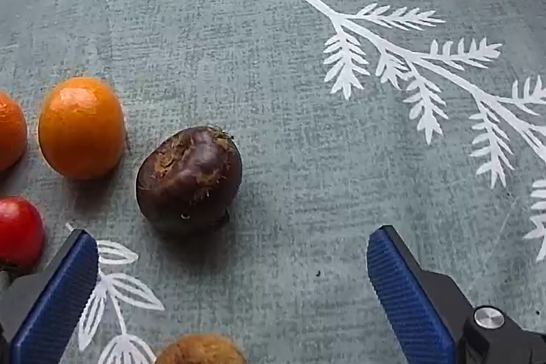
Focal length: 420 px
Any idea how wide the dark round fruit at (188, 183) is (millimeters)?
38
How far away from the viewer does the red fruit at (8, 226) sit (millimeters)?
142
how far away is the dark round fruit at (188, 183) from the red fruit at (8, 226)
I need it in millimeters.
74
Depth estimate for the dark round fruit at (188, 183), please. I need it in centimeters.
13.4
